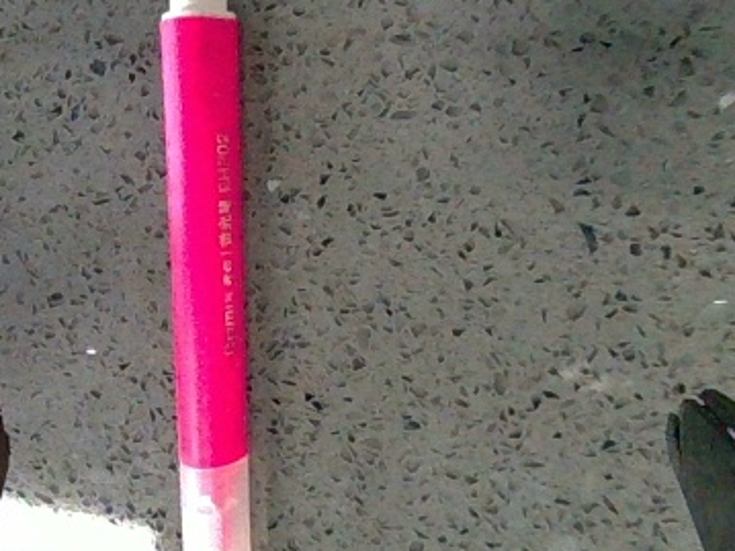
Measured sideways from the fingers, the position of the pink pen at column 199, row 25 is 2 centimeters left.
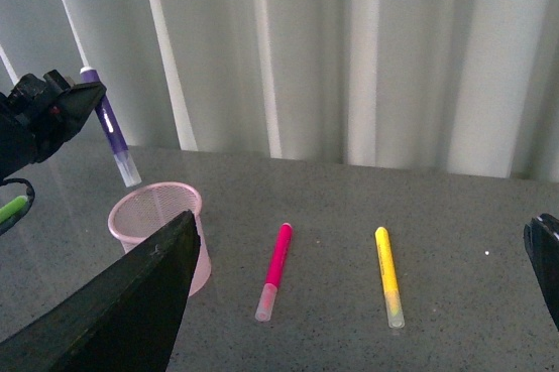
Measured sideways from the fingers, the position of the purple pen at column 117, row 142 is 24 centimeters left.
